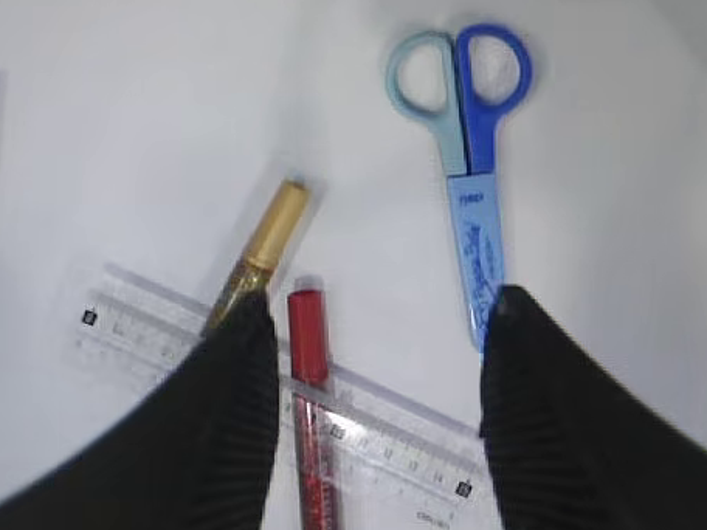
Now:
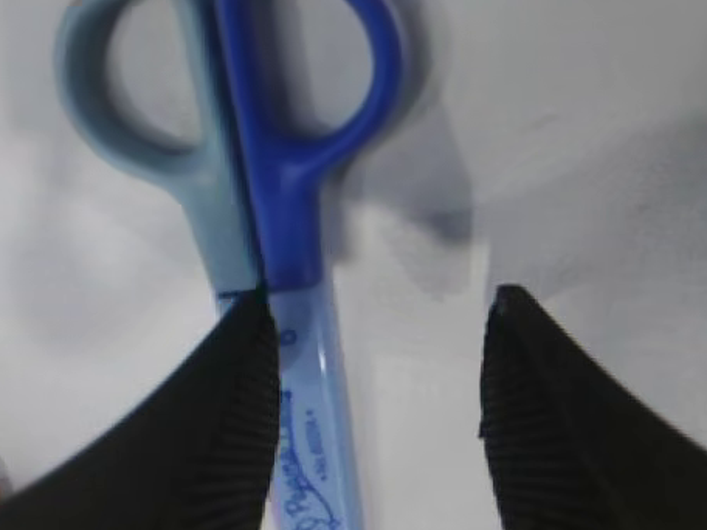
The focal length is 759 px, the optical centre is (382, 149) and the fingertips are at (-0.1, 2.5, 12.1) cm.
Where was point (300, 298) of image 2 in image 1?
[484, 178]
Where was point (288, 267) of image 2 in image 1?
[480, 163]
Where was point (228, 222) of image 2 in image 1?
[455, 143]
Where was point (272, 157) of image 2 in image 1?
[477, 110]
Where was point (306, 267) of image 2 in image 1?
[487, 164]
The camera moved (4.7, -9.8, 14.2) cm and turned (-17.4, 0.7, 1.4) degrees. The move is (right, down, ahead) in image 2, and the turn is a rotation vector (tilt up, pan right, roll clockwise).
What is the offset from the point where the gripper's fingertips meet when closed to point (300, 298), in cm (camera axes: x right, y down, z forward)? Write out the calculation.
Same point in image 1: (484, 178)
Lens distortion: small
Corrected for the turn = (484, 178) rotated by (17.4, -0.7, -1.4) degrees = (476, -60)
Disparity in y = -60 - 298 = -358 px
Pixels from centre = -60 - 149 = -209 px
Depth = (focal length * move down - pixels from centre * move ahead) / disparity = (759 * (-9.8) - (-209) * 14.2) / (-358) = (-7438.2 - (-2967.8)) / (-358) = -4470.4 / (-358) = 12.5 cm
Right of the camera = (x - centre x) * depth / focal length = (300 - 382) * 12.5 / 759 = -1.4 cm
Down from the camera = (y - centre y) * depth / focal length = (298 - 149) * 12.5 / 759 = 2.5 cm
Offset = (right, down, depth) - fingertips = (-1.4, 2.5, 12.5) - (-0.1, 2.5, 12.1) = (-1.3, 0.0, 0.4) cm
Between the fingers? yes
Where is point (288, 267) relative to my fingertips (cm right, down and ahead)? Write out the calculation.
Same point in image 1: (480, 163)
Lens distortion: small
Corrected for the turn = (480, 163) rotated by (17.4, -0.7, -1.4) degrees = (472, -76)
Disparity in y = -76 - 267 = -343 px
Pixels from centre = -76 - 149 = -225 px
Depth = (focal length * move down - pixels from centre * move ahead) / disparity = (759 * (-9.8) - (-225) * 14.2) / (-343) = (-7438.2 - (-3195)) / (-343) = -4243.2 / (-343) = 12.4 cm
Right of the camera = (x - centre x) * depth / focal length = (288 - 382) * 12.4 / 759 = -1.5 cm
Down from the camera = (y - centre y) * depth / focal length = (267 - 149) * 12.4 / 759 = 1.9 cm
Offset = (right, down, depth) - fingertips = (-1.5, 1.9, 12.4) - (-0.1, 2.5, 12.1) = (-1.4, -0.6, 0.3) cm
Between the fingers? maybe
